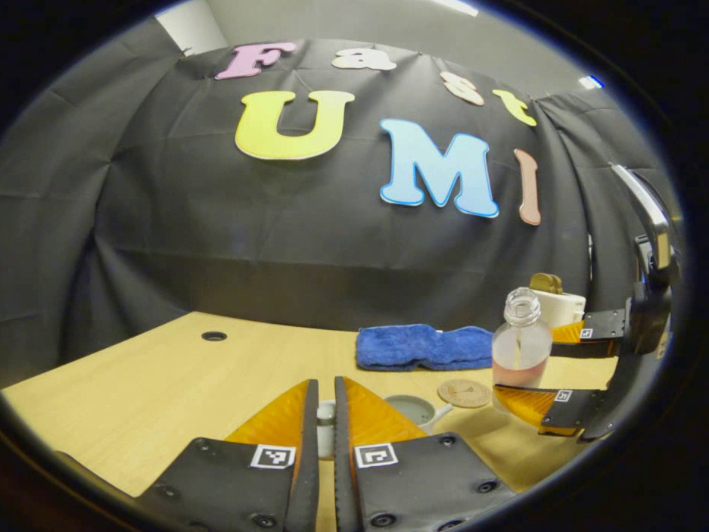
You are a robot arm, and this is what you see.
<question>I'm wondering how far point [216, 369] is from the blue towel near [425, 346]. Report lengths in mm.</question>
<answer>390 mm</answer>
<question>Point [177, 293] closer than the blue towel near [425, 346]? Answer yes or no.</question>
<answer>No</answer>
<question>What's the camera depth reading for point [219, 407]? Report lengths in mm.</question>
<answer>216 mm</answer>
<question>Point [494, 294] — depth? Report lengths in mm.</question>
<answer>655 mm</answer>
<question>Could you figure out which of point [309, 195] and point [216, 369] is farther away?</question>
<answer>Point [309, 195]</answer>
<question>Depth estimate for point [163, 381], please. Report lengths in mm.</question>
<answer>226 mm</answer>
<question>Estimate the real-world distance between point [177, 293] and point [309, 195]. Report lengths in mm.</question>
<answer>482 mm</answer>
